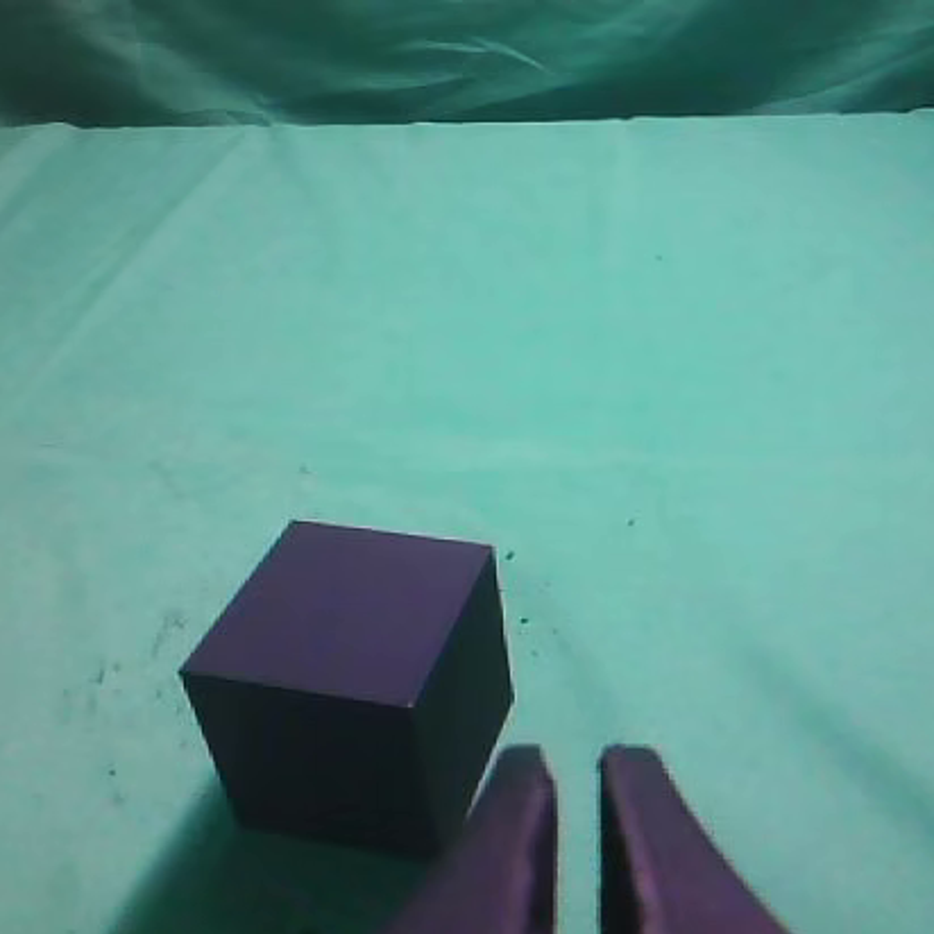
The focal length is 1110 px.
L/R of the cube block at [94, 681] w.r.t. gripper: left
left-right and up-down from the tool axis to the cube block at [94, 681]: left: 13.0 cm, down: 10.3 cm
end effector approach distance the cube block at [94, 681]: 17.1 cm
